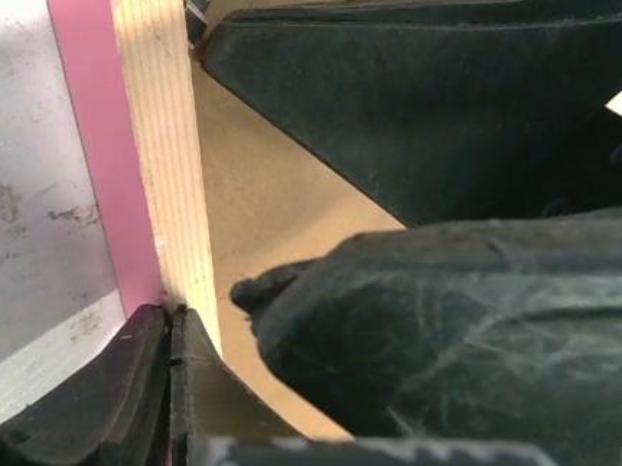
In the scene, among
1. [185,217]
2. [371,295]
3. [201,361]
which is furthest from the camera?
[185,217]

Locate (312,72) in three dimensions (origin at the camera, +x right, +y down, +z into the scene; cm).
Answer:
(0.0, -3.3, 13.0)

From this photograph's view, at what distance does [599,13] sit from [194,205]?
90mm

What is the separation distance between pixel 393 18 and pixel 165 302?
76mm

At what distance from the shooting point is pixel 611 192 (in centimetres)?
14.0

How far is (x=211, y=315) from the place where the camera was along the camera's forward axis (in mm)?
152

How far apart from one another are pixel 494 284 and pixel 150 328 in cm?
8.5

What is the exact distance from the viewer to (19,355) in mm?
134

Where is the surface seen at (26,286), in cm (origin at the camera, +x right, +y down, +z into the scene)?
(-6.2, 1.2, 12.8)

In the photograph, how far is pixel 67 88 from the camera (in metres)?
0.117

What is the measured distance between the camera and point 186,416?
0.080 m

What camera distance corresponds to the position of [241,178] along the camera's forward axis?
161mm

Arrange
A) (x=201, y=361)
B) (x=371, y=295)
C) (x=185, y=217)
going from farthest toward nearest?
1. (x=185, y=217)
2. (x=201, y=361)
3. (x=371, y=295)

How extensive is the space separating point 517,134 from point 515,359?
0.350 ft

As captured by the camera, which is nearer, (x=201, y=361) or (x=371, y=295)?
(x=371, y=295)

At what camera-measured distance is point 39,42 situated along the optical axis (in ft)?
0.355

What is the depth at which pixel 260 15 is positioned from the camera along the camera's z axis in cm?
12.2

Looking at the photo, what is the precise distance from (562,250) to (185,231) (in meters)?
0.094

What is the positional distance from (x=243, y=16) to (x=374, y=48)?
2.7cm

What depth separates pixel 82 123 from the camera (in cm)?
12.0

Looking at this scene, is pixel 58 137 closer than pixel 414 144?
Yes

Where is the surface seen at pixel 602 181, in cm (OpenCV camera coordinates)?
(5.9, -1.1, 14.2)

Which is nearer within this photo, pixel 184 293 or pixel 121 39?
pixel 121 39
